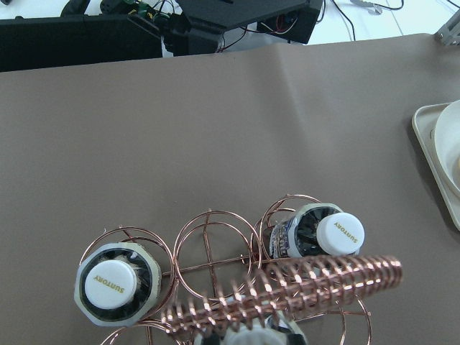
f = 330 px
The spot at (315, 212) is 6.9 inches above the table.
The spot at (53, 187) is 0.0 inches above the table.
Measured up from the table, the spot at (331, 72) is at 0.0 inches.
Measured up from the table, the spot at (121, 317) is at 7.1 inches.
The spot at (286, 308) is 10.4 inches above the table.
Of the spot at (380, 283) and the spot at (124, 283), the spot at (124, 283) is lower.
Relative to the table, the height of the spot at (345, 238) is 8.3 inches.
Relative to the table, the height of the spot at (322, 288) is 10.6 inches.
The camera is 17.4 inches above the table.
